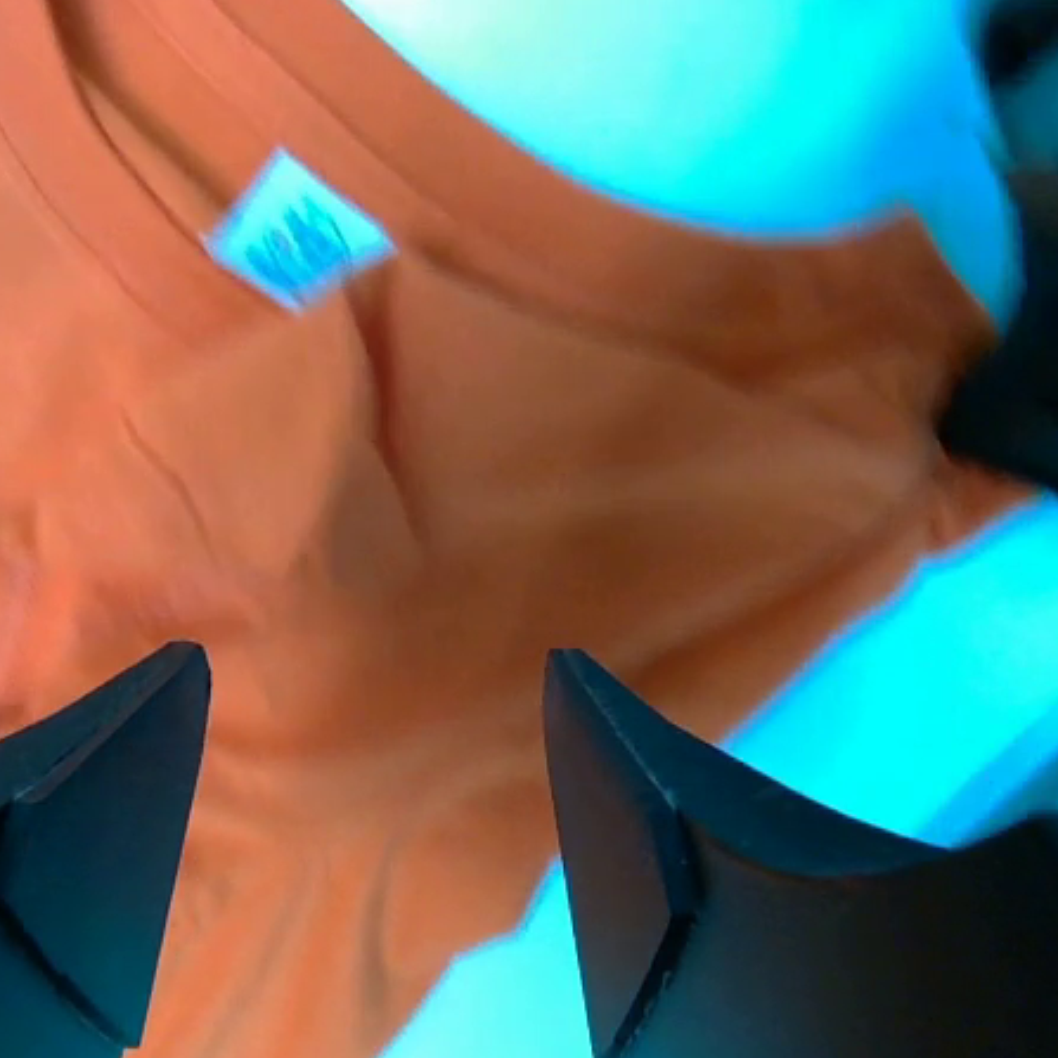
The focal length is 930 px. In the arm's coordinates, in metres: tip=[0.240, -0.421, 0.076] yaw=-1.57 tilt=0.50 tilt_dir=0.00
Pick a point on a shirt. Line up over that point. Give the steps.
Shirt: at (446, 436)
Going straight down, the gripper lands at: (381, 545)
Gap right in the image: about 0.014 m
Gap up in the image: about 0.024 m
Image right, in the arm's axes = (cos(yaw), sin(yaw)) = (cos(-1.57), sin(-1.57)) = (0.001, -1.000)
Image up, in the arm's axes = (-sin(yaw), cos(yaw)) = (1.000, 0.001)
Move = gap right * image right + gap up * image up = 0.014 * (0.001, -1.000) + 0.024 * (1.000, 0.001) = (0.024, -0.014) m
New position = tip + move = (0.240, -0.421) + (0.024, -0.014) = (0.264, -0.435) m
Distance to move = sqrt(0.024^2 + (-0.014)^2) = 0.028 m
Already lined up (within 0.02 m)? 0.028 >= 0.02, so no
